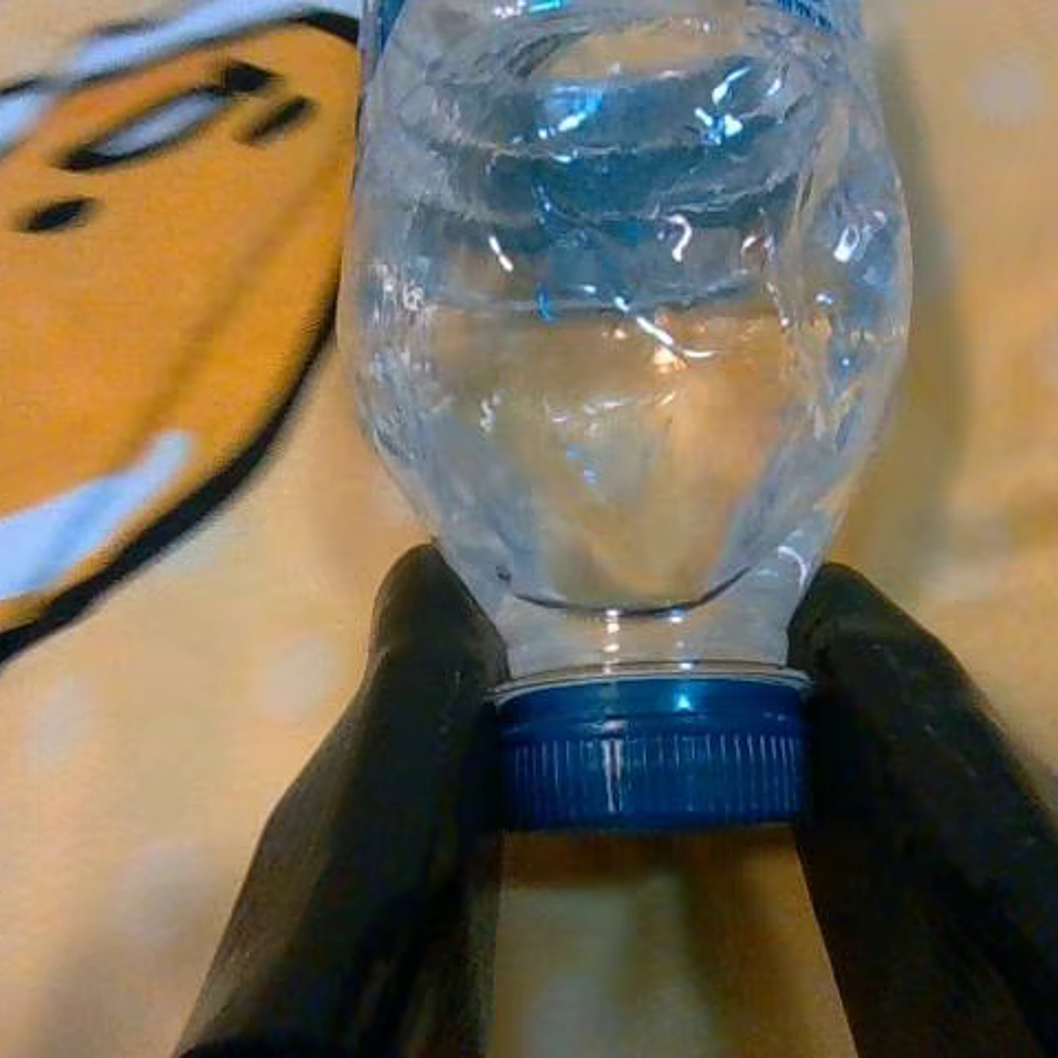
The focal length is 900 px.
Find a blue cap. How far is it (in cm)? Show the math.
Location: (651, 746)
Opposite edges: (650, 674), (657, 831)
Apparent span = sqrt((657 - 650)^2 + (831 - 674)^2) = 157 px
True span: about 1.3 cm
Depth = focal length * true span / apparent span = 900 * 1.3 / 157 = 7.5 cm
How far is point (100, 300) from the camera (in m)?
0.135
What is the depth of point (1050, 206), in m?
0.111
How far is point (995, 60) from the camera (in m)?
0.125
